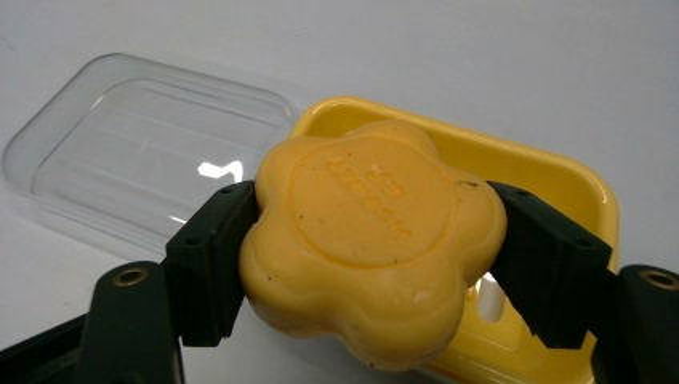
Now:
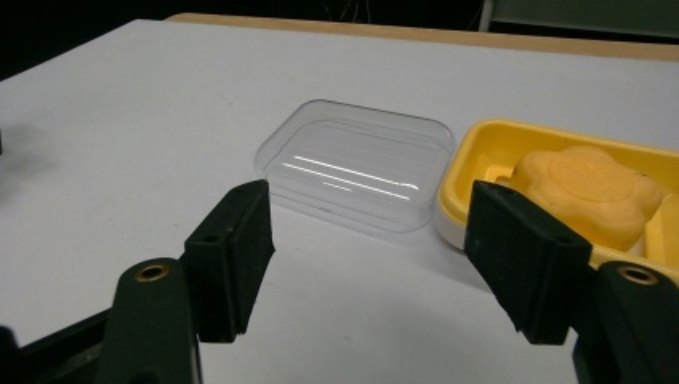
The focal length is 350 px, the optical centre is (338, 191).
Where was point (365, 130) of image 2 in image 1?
[196, 95]
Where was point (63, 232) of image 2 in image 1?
out of view
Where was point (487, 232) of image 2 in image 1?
on the gripper
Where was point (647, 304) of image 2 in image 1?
on the gripper
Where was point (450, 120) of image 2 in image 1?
[312, 76]
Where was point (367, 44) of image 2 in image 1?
out of view
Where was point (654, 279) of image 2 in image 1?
on the gripper
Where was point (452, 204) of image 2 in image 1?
hidden
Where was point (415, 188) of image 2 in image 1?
hidden
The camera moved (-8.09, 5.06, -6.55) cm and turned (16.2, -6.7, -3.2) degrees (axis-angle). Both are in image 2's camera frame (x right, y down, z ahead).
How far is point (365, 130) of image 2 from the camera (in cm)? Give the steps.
In image 1: (196, 95)
Lens distortion: small
Corrected for the turn = (196, 95) rotated by (-16.2, 6.7, 3.2) degrees = (249, 192)
Disparity in x = 249 − 365 = -116 px
Pixels from centre = 249 − 338 = -89 px
Depth = (focal length × move right − pixels from centre × move ahead) / disparity = (350 × (-8.09) − (-89) × (-6.55)) / (-116) = (-2831.5 − 582.95) / (-116) = -3414.45 / (-116) = 29.4 cm
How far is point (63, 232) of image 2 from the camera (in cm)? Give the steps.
In image 1: out of view, so can't triangulate
Depth ≈ 24.0 cm
